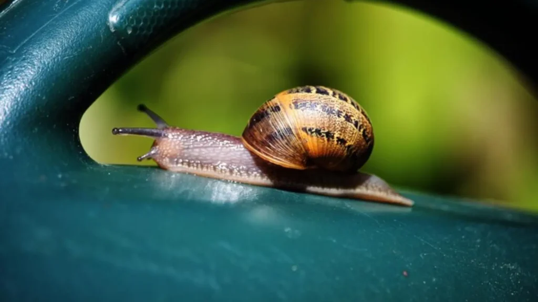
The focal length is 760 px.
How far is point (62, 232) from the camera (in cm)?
10.8
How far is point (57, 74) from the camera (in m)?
0.13
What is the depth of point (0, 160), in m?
0.12
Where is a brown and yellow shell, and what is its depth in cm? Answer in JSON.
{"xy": [311, 130], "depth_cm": 16.9}
